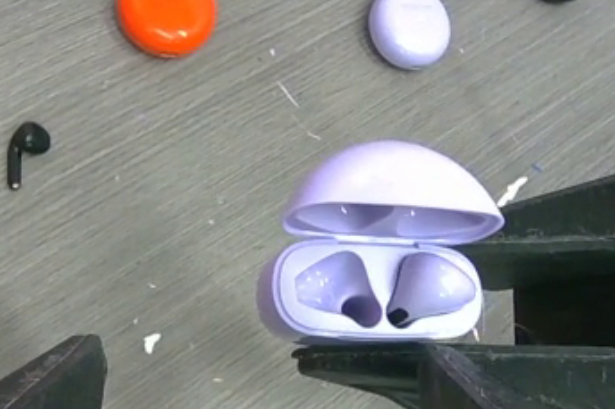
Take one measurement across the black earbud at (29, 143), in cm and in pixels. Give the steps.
True size ≈ 2.6 cm
Edge pixels: (7, 173), (42, 127)
Apparent size = √((42 − 7)² + (173 − 127)²) = 58 px
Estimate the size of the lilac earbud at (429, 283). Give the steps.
True size ≈ 1.7 cm
Edge pixels: (392, 296), (463, 273)
Apparent size = √((463 − 392)² + (296 − 273)²) = 75 px
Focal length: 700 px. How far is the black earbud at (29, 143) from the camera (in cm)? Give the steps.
Distance from the camera = focal length × true size ÷ apparent size = 700 × 2.6 ÷ 58 = 31.4 cm
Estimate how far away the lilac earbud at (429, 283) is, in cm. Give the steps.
Distance from the camera = focal length × true size ÷ apparent size = 700 × 1.7 ÷ 75 = 15.9 cm
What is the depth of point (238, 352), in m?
0.348
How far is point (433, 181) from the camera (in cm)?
13.5
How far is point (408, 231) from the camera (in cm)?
14.8
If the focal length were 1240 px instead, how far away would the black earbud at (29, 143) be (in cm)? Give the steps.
Distance from the camera = focal length × true size ÷ apparent size = 1240 × 2.6 ÷ 58 = 55.6 cm
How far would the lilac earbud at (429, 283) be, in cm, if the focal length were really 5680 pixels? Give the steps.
Distance from the camera = focal length × true size ÷ apparent size = 5680 × 1.7 ÷ 75 = 128.7 cm
